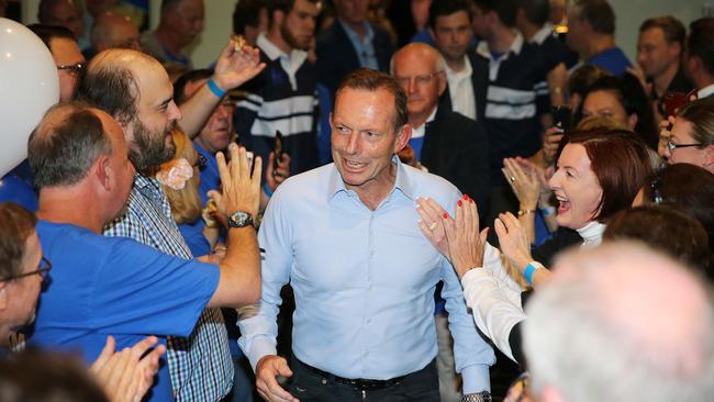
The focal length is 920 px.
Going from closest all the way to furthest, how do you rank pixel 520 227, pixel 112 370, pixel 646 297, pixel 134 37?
pixel 646 297 < pixel 112 370 < pixel 520 227 < pixel 134 37

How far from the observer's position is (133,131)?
304 cm

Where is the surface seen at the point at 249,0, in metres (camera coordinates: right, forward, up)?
(-0.77, 6.62, 1.43)

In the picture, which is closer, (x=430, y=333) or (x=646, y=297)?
(x=646, y=297)

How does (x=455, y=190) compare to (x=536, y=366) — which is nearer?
(x=536, y=366)

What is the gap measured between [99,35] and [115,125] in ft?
13.3

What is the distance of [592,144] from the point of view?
3086 mm

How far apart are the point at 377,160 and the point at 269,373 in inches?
29.6

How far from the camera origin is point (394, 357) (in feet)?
9.71

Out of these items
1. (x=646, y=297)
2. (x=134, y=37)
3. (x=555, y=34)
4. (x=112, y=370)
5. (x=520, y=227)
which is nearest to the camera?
(x=646, y=297)

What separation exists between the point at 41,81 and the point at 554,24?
6.00 m

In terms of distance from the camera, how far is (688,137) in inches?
140

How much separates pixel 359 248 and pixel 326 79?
13.1ft

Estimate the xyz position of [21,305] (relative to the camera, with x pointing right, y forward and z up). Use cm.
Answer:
(-76, 208, -24)

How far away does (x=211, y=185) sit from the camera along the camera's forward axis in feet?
13.4

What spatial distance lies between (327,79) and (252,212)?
420 centimetres

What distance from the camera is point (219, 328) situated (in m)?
3.14

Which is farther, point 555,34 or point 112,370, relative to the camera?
point 555,34

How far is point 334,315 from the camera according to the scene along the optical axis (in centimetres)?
297

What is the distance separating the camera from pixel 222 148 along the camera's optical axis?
178 inches

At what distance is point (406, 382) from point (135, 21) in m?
5.70

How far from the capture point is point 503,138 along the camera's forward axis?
6.34 m

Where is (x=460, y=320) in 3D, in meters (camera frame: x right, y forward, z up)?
(0.34, 3.06, -0.39)
